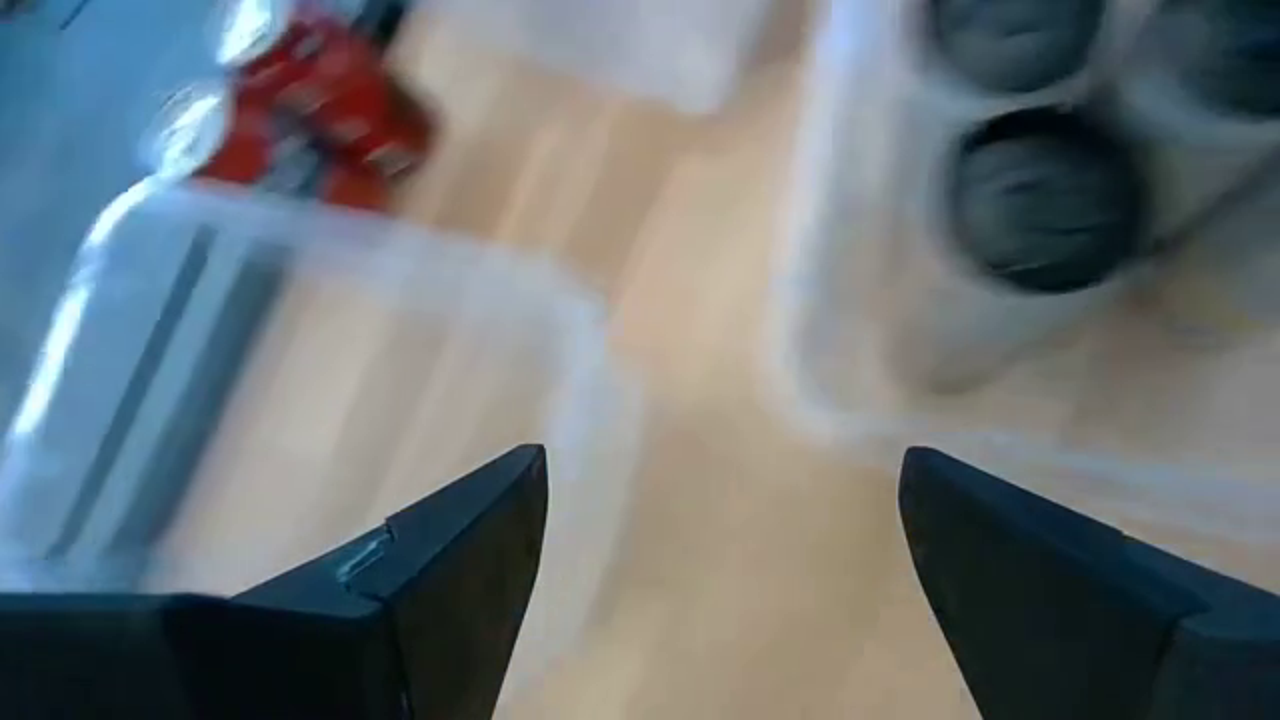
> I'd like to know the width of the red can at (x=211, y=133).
Looks like 2.5 inches.
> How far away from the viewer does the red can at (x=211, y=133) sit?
It's roughly 12.6 inches from the lens.
